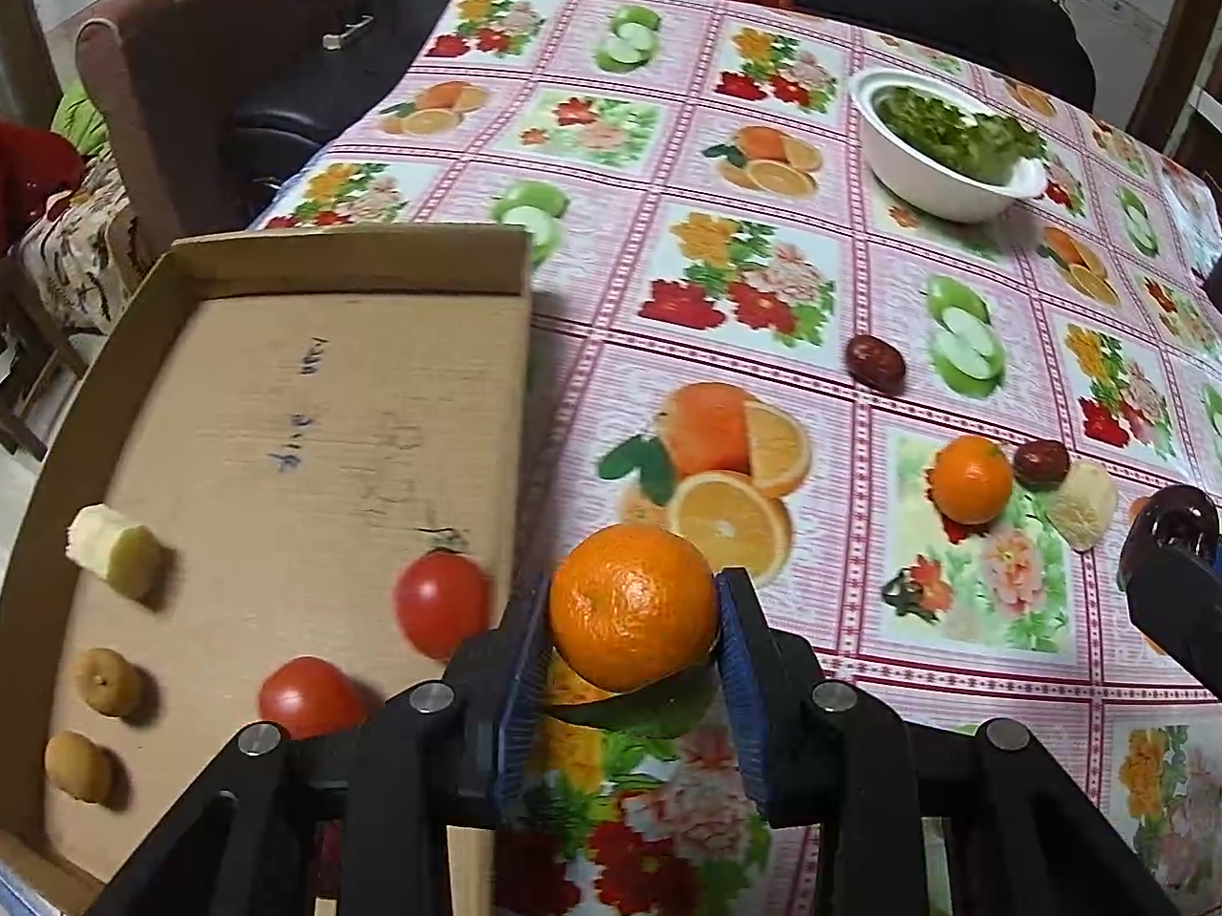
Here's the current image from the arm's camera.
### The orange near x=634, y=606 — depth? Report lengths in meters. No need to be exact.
0.10 meters

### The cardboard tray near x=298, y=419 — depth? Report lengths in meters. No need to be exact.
0.22 meters

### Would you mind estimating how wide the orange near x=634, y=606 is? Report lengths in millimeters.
32 millimeters

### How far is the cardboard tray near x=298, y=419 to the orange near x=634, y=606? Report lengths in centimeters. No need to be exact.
19 centimeters

